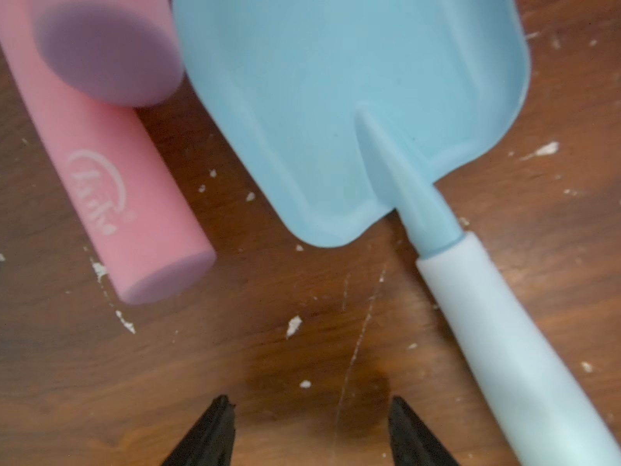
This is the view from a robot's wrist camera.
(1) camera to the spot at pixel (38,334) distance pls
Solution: The spot at pixel (38,334) lies at roughly 10.6 centimetres from the camera.
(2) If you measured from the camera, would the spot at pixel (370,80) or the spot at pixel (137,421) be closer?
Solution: Depth-wise, of the spot at pixel (370,80) and the spot at pixel (137,421), the nearer is the spot at pixel (370,80).
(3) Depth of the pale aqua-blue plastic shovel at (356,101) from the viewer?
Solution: Measured from the camera, the pale aqua-blue plastic shovel at (356,101) is 8.1 centimetres away.
